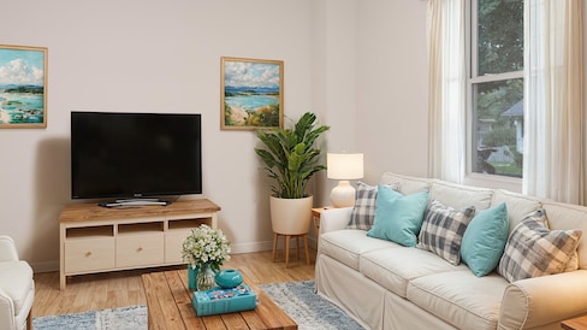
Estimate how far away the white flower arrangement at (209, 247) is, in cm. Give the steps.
Edges: (181, 247), (230, 247)
Physical size: about 26.5 cm
Size in pixels = 230 - 181 = 49 px
Focal length: about 470 px
Depth = focal length * physical size / size in pixels = 470 * 26.5 / 49 = 254.2 cm
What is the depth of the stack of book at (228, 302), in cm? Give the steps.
Edges: (192, 305), (257, 295)
Physical size: about 32.4 cm
Size in pixels = sqrt((257 - 192)^2 + (305 - 295)^2) = 66 px
Depth = focal length * physical size / size in pixels = 470 * 32.4 / 66 = 230.7 cm
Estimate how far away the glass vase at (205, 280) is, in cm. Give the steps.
Edges: (206, 267), (206, 290)
Physical size: about 12.7 cm
Size in pixels = 290 - 267 = 23 px
Depth = focal length * physical size / size in pixels = 470 * 12.7 / 23 = 259.5 cm
